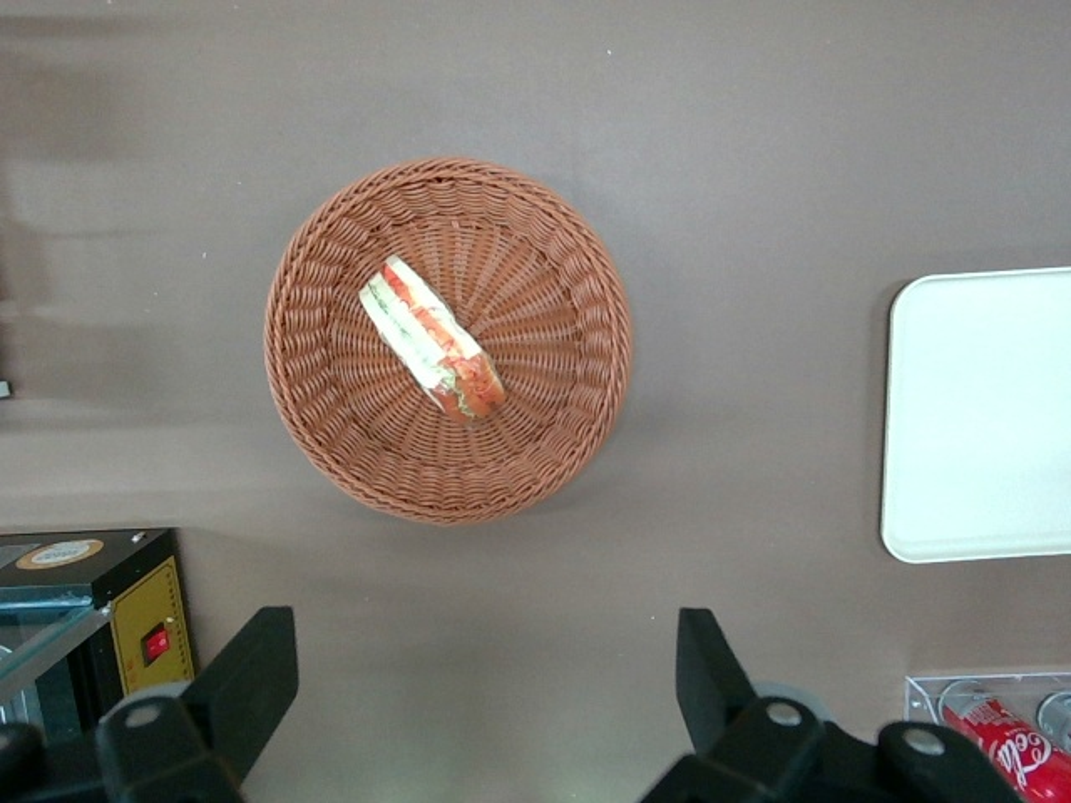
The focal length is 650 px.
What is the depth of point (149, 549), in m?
0.56
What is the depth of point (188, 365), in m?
0.58
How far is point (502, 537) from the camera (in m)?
0.61
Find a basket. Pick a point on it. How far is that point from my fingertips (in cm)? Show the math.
Where the fingertips would meet: pixel (491, 618), depth ≈ 16.3 cm
Basket: pixel (526, 276), depth ≈ 54.9 cm
Forward = object depth - fingertip depth = 54.9 - 16.3 = 38.6 cm
Right of the fingertips ≈ 0.0 cm
Down from the fingertips ≈ -16.5 cm
Total distance = √(forward² + right² + down²) = √(38.6² + 0.0² + (-16.5)²) = 42.0 cm
